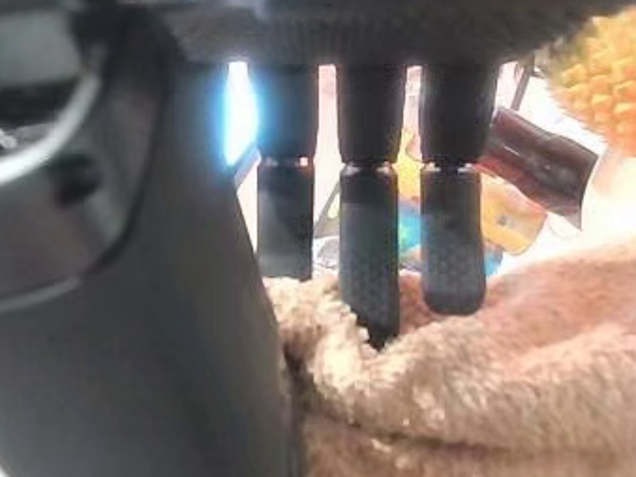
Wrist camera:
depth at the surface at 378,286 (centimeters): 11.3
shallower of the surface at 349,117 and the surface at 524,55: surface at 524,55
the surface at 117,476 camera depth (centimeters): 6.7
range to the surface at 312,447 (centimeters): 9.7
